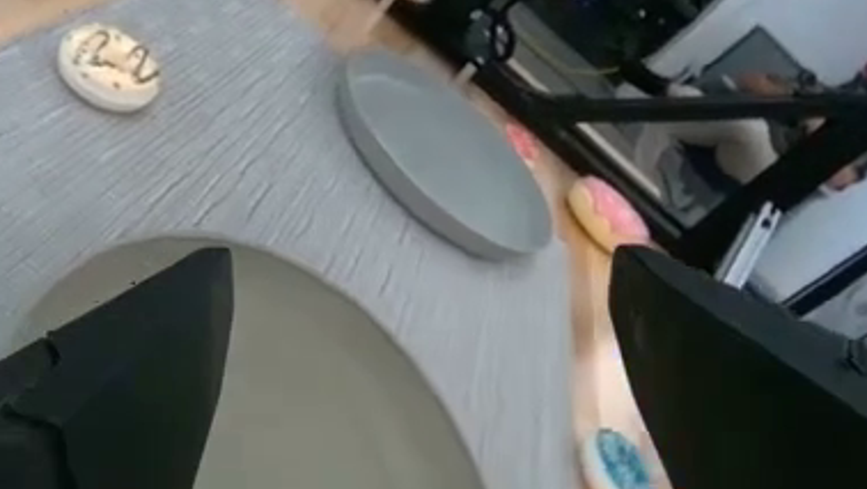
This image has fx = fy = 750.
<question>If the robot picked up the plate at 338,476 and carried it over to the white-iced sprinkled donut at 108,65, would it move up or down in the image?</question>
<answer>Up</answer>
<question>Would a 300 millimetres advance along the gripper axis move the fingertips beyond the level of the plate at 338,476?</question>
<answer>Yes</answer>
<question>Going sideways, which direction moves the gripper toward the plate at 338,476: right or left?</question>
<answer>Left</answer>
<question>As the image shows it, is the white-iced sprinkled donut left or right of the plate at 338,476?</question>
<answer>Left</answer>
